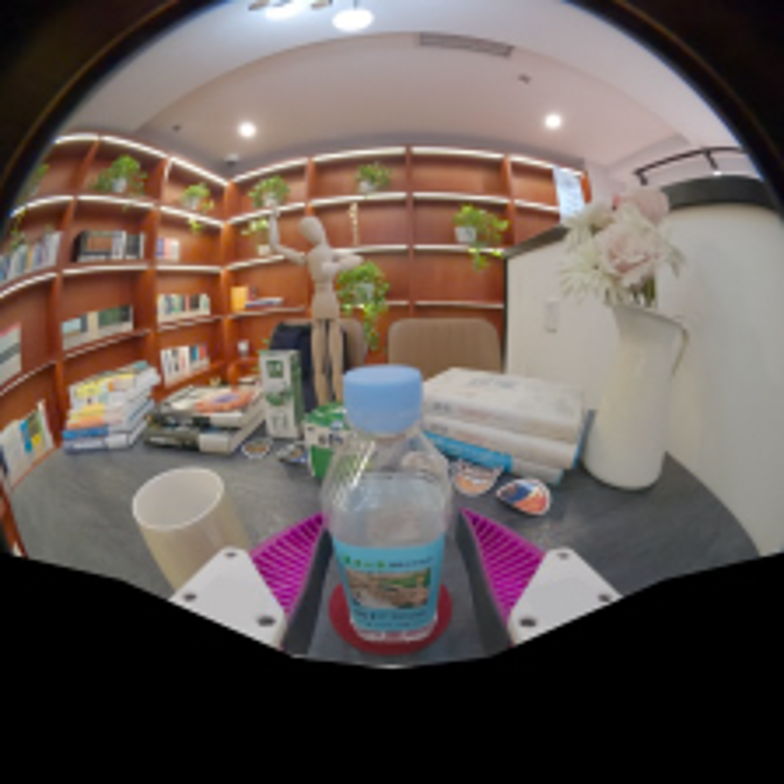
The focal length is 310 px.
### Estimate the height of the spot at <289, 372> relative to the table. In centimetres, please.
approx. 10.5 cm

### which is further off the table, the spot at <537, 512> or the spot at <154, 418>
the spot at <154, 418>

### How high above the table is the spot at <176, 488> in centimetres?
approx. 7.3 cm

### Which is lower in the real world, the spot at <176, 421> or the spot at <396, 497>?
the spot at <176, 421>

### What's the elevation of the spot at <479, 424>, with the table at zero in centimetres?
approx. 5.2 cm

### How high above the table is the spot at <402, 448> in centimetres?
approx. 14.9 cm

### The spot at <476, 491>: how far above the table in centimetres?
approx. 0.0 cm

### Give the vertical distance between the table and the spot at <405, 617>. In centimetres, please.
approx. 5.2 cm

